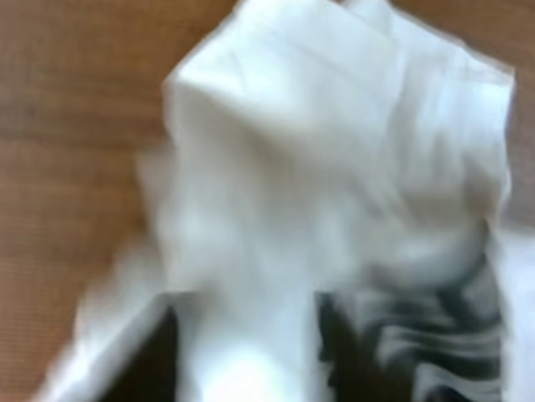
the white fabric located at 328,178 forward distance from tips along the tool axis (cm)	11.9
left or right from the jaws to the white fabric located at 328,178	right
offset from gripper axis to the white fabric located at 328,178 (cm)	right by 2.8, then down by 4.4
